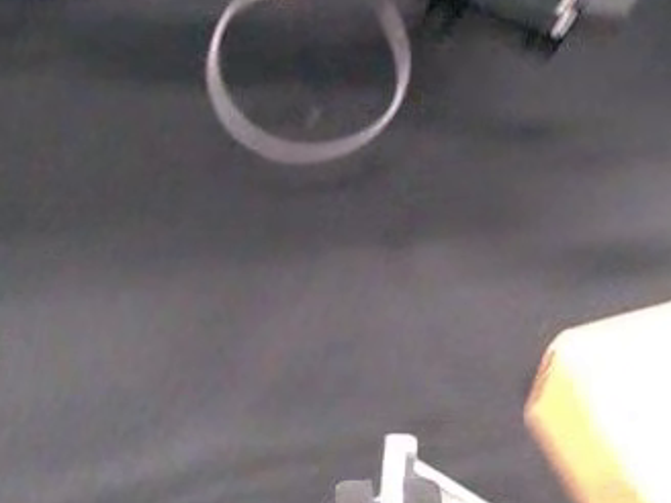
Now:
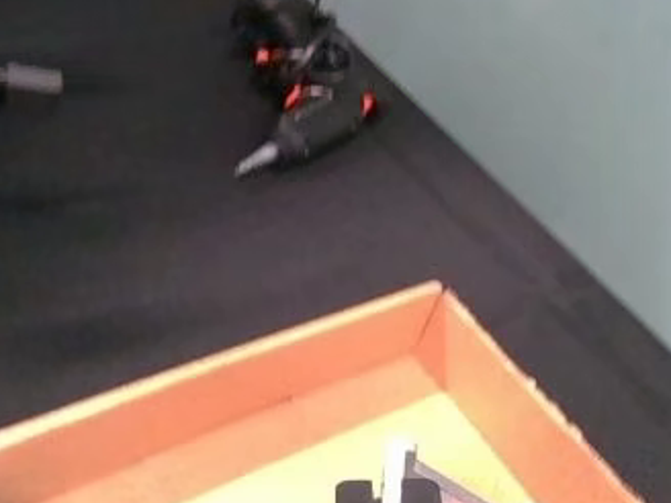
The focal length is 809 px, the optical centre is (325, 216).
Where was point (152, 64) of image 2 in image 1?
hidden
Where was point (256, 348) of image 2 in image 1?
out of view
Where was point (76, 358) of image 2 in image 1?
[603, 276]
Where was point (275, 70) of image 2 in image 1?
out of view
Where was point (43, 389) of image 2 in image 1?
[580, 301]
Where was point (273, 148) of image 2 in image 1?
out of view
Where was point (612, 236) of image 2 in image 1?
out of view
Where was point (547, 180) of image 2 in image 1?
out of view
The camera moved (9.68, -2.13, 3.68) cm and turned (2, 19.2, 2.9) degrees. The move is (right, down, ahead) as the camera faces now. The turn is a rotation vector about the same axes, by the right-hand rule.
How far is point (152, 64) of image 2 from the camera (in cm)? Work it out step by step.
Same point in image 1: hidden, so can't triangulate
Estimated depth: about 47.9 cm
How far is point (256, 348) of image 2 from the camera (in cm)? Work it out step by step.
Same point in image 1: out of view, so can't triangulate
Estimated depth: about 28.8 cm
